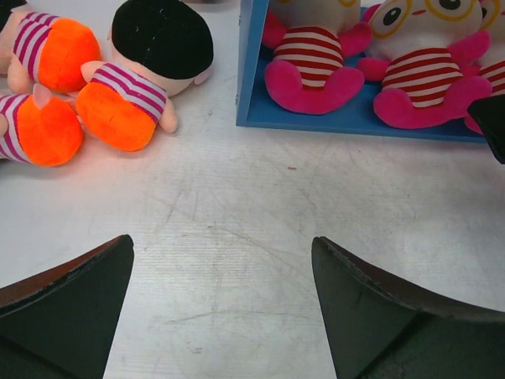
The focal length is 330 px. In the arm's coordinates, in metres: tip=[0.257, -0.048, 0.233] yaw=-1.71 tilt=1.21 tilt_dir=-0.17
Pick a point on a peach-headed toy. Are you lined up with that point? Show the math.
Peach-headed toy: pixel (33, 129)
Where the gripper would land, going straight down: (216, 284)
Gap right in the picture: about -0.180 m
Gap up in the picture: about 0.134 m
Picture right, in the arm's axes = (cos(yaw), sin(yaw)) = (cos(-1.71), sin(-1.71)) = (-0.139, -0.990)
Picture up, in the arm's axes = (-sin(yaw), cos(yaw)) = (0.990, -0.139)
Move = gap right * picture right + gap up * picture up = -0.180 * (-0.139, -0.990) + 0.134 * (0.990, -0.139) = (0.158, 0.160) m
Target = tip + move = (0.257, -0.048) + (0.158, 0.160) = (0.415, 0.112) m
Length of the move = sqrt(0.158^2 + 0.160^2) = 0.225 m
Lined up (within 0.02 m)? 0.225 >= 0.02, so no
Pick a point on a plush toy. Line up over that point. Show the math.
Plush toy: pixel (422, 49)
Where the gripper would land, going straight down: (216, 284)
Gap right in the picture: about 0.217 m
Gap up in the picture: about 0.250 m
Picture right, in the arm's axes = (cos(yaw), sin(yaw)) = (cos(-1.71), sin(-1.71)) = (-0.139, -0.990)
Picture up, in the arm's axes = (-sin(yaw), cos(yaw)) = (0.990, -0.139)
Move = gap right * picture right + gap up * picture up = 0.217 * (-0.139, -0.990) + 0.250 * (0.990, -0.139) = (0.217, -0.250) m
Target = tip + move = (0.257, -0.048) + (0.217, -0.250) = (0.474, -0.298) m
Length of the move = sqrt(0.217^2 + (-0.250)^2) = 0.331 m
Lined up to begin with (within 0.02 m)? 0.331 >= 0.02, so no
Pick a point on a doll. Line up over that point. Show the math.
Doll: pixel (32, 46)
Where the gripper would land, going straight down: (216, 284)
Gap right in the picture: about -0.210 m
Gap up in the picture: about 0.241 m
Picture right, in the arm's axes = (cos(yaw), sin(yaw)) = (cos(-1.71), sin(-1.71)) = (-0.139, -0.990)
Picture up, in the arm's axes = (-sin(yaw), cos(yaw)) = (0.990, -0.139)
Move = gap right * picture right + gap up * picture up = -0.210 * (-0.139, -0.990) + 0.241 * (0.990, -0.139) = (0.268, 0.174) m
Target = tip + move = (0.257, -0.048) + (0.268, 0.174) = (0.525, 0.126) m
Length of the move = sqrt(0.268^2 + 0.174^2) = 0.320 m
Lined up to begin with (within 0.02 m)? 0.320 >= 0.02, so no
